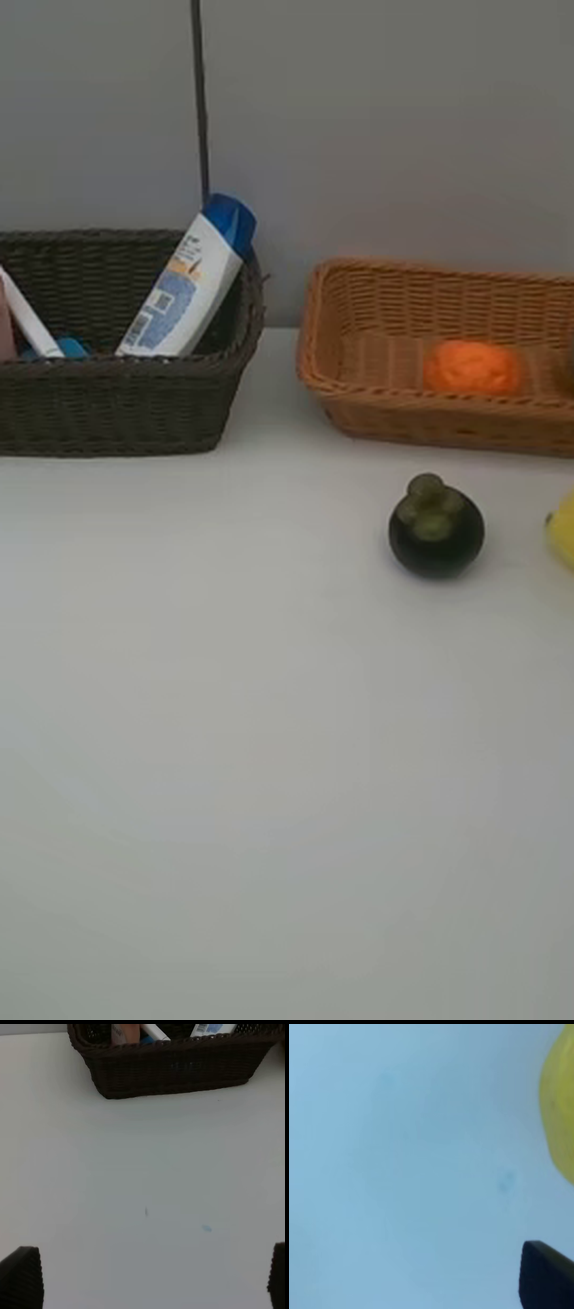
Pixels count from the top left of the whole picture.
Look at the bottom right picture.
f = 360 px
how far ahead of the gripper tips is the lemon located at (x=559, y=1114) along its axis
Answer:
101 mm
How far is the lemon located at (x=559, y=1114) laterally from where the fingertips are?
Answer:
95 mm to the right
